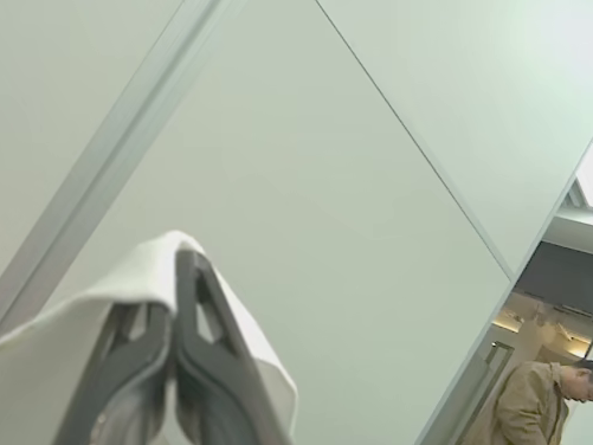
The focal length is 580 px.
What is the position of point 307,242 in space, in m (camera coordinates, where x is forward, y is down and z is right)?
(0.878, 0.028, 0.013)

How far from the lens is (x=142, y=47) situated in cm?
61.1

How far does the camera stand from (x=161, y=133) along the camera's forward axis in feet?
2.144

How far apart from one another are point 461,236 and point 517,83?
0.948ft

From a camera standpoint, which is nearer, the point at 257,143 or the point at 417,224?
the point at 257,143

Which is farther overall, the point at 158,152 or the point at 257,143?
the point at 257,143

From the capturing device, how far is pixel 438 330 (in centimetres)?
121.2

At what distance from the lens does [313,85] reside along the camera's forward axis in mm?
806

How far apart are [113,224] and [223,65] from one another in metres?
0.231

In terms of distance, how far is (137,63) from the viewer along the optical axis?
2.003ft

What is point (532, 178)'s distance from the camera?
4.269ft

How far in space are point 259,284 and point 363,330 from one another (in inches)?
11.09

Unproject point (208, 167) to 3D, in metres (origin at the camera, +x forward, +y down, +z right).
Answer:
(0.714, -0.069, -0.107)

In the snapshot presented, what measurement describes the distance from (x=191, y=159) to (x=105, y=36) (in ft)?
0.588

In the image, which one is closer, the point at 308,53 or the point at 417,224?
the point at 308,53

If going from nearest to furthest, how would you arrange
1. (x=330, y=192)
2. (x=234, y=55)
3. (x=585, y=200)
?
(x=234, y=55), (x=330, y=192), (x=585, y=200)

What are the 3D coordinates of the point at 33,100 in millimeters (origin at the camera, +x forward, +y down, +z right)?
(535, -124, -256)

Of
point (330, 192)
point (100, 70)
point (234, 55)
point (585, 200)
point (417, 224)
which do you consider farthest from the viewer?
point (585, 200)

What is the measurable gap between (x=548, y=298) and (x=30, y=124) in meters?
4.704

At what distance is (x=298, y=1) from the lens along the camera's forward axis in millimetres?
755

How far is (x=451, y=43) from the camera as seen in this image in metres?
0.995

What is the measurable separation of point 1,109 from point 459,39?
74.4cm

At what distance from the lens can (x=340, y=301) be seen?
96.8 centimetres
